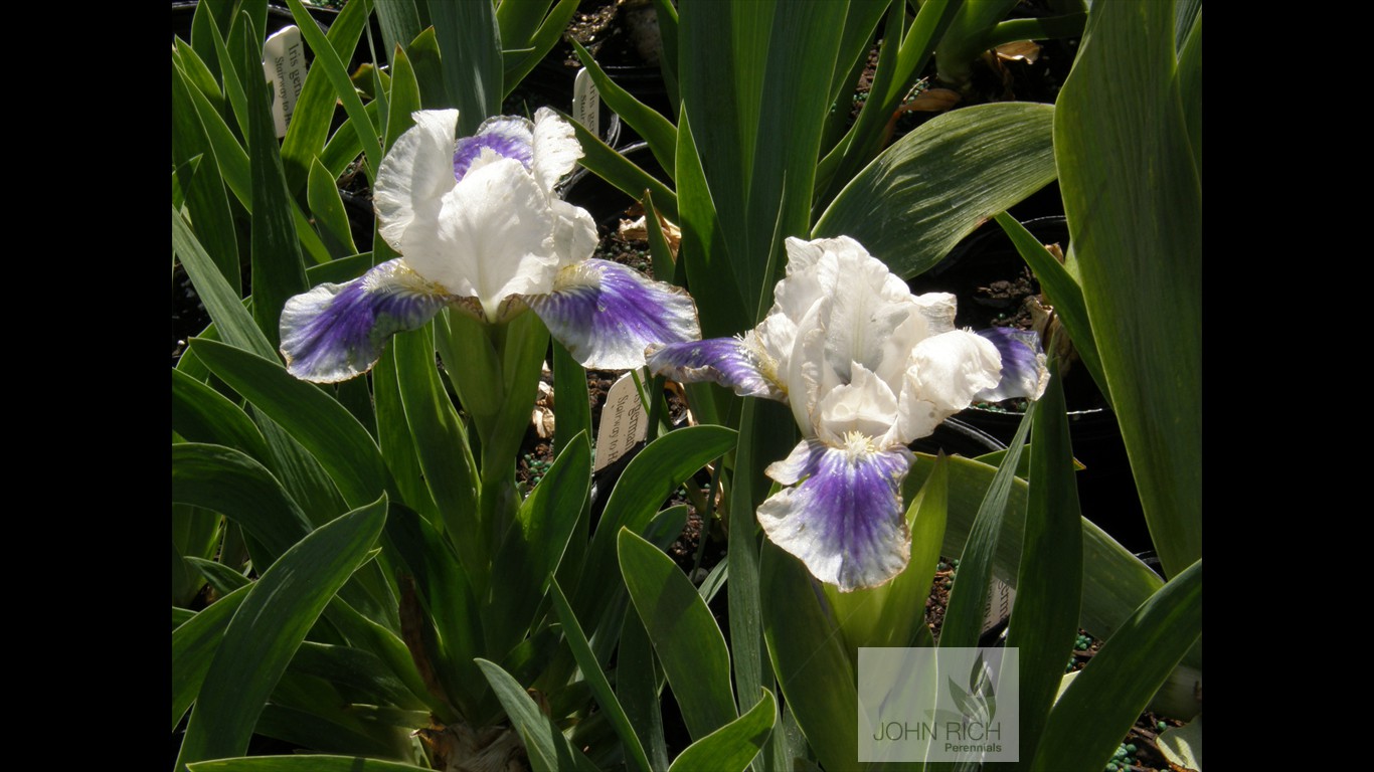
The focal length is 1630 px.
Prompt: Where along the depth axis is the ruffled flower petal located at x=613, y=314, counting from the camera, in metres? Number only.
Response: 0.300

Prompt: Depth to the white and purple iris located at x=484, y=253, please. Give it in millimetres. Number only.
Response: 291

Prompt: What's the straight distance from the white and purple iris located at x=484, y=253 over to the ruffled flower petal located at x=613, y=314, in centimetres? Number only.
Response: 2.6

